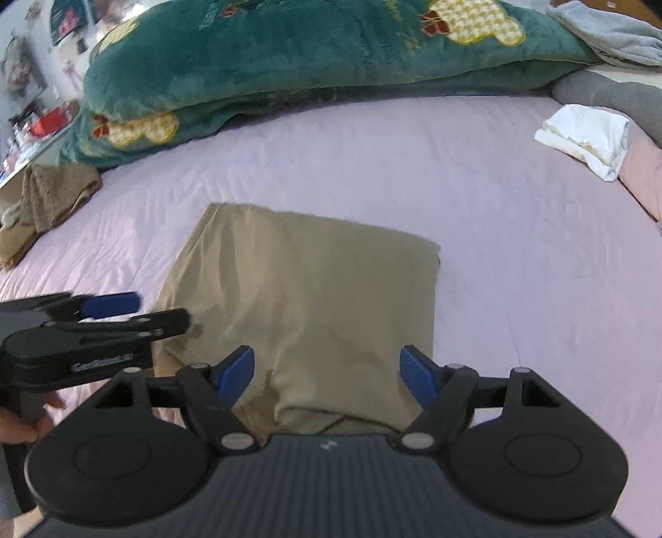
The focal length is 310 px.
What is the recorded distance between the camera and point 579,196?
1.042 ft

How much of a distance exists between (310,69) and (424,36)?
0.869 ft

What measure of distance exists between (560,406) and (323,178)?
1.324 ft

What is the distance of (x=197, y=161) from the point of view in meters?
0.543

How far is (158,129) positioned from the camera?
0.579 metres

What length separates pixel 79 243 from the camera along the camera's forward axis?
0.434 metres

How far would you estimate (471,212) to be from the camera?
1.053 feet

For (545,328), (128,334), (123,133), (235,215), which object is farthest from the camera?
(123,133)

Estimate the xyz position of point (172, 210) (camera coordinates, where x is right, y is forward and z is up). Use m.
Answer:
(-0.246, 0.426, 0.105)

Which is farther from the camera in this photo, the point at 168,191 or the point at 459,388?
the point at 168,191

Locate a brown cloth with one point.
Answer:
(49,198)

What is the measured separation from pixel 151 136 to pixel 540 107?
97.2 cm

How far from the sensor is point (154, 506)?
0.110ft

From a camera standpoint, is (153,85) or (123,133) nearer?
(153,85)

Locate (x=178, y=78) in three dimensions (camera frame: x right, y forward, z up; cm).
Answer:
(-31.7, 48.0, 41.6)

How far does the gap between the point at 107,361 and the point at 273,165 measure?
1.329ft

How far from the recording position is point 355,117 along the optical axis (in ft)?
1.841

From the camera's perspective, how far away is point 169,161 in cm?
58.1
